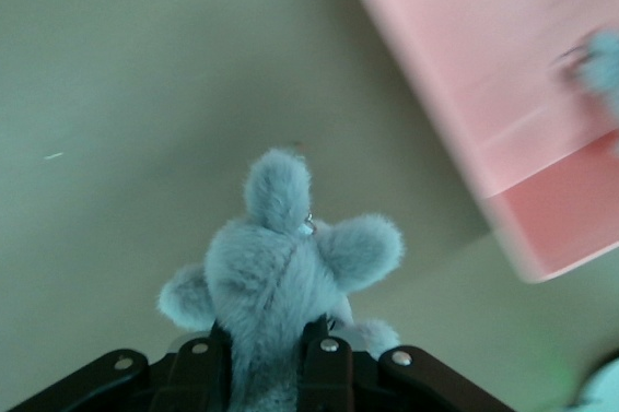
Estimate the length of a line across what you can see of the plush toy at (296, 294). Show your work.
Actual size ≈ 7.4 cm
Endpoints: (232, 381), (353, 218)
Size in the image = √((353 − 232)² + (381 − 218)²) = 203 px
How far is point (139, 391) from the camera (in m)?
0.11
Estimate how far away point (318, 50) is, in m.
0.33
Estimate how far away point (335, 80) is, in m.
0.34
